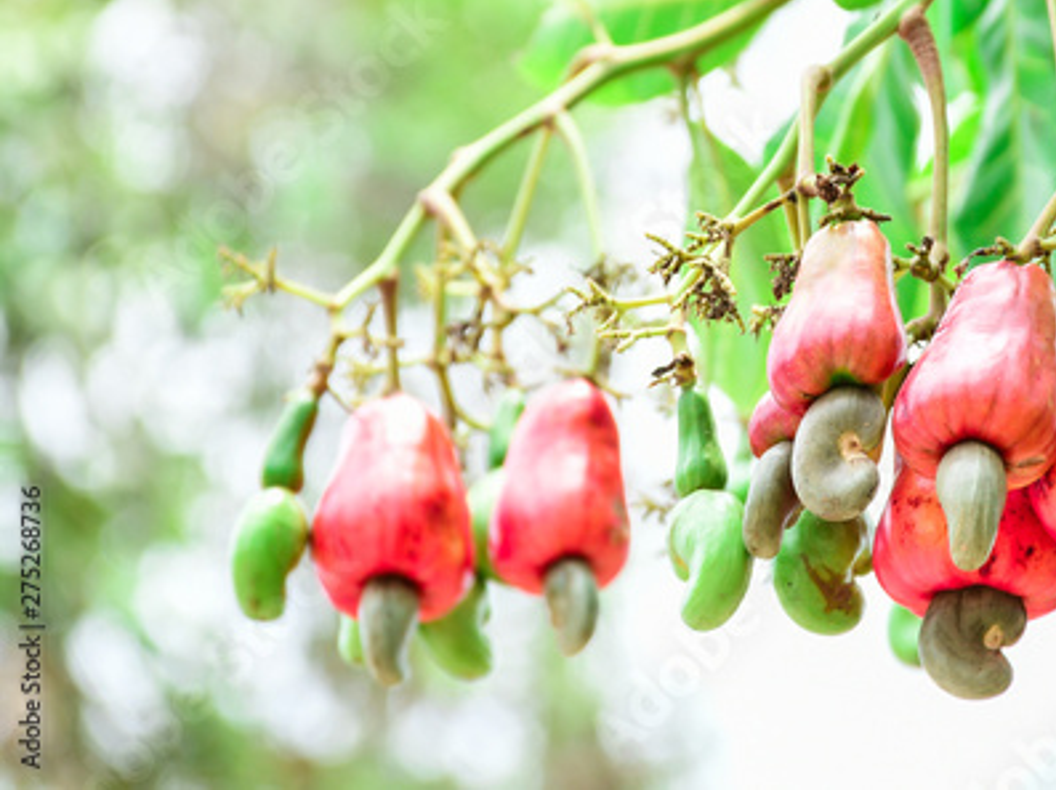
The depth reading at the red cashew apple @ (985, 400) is 22 inches.
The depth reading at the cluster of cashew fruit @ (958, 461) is 22 inches.
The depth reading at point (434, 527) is 29 inches.
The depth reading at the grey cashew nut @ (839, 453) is 22 inches.
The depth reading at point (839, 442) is 22 inches.
